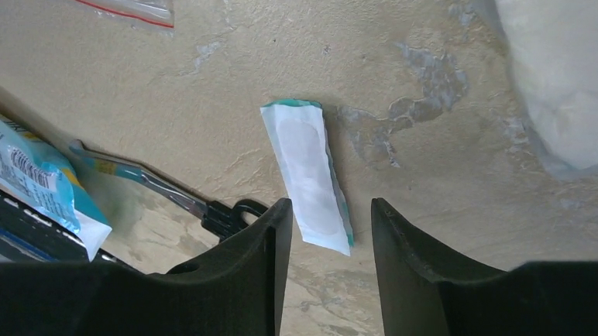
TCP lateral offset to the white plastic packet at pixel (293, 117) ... Left 0.7 inches
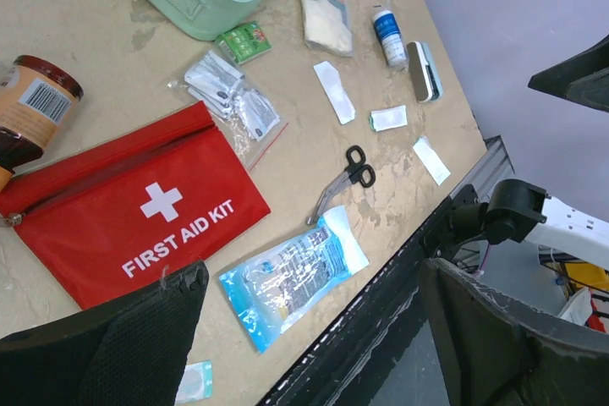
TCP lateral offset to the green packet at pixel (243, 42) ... Left 3.9 inches
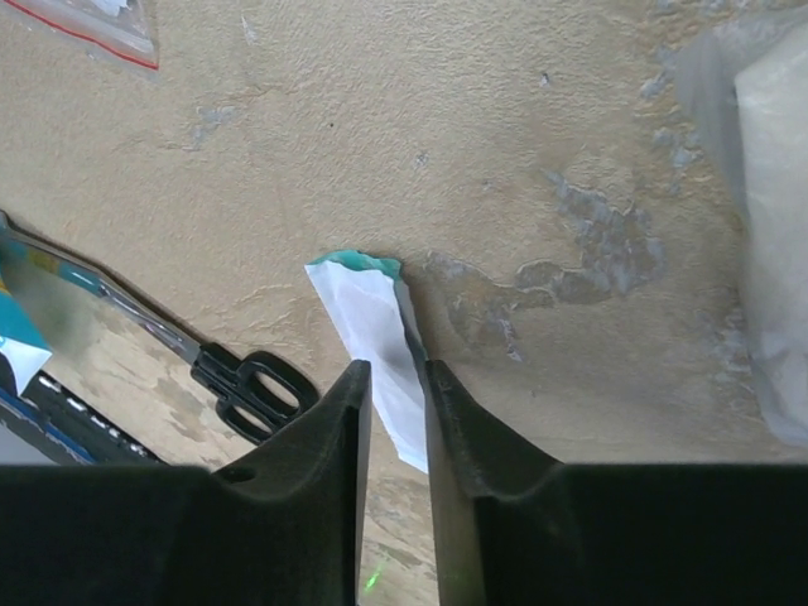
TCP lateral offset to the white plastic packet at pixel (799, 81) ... Right 2.2 inches
